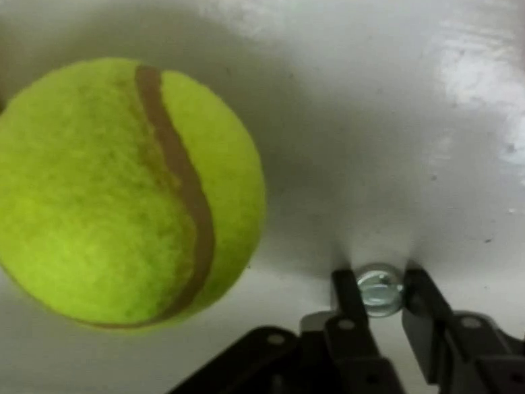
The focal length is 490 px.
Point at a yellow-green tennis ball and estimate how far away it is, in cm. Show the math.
Pixel: (121, 179)
Opposite edges: (98, 60), (142, 325)
Apparent size = √((142 - 98)² + (325 - 60)²) = 269 px
Real size ≈ 5.6 cm
Distance = focal length · real size / apparent size = 490 · 5.6 / 269 = 10.2 cm
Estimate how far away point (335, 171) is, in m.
0.150
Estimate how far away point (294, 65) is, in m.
0.133
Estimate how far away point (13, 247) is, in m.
0.096
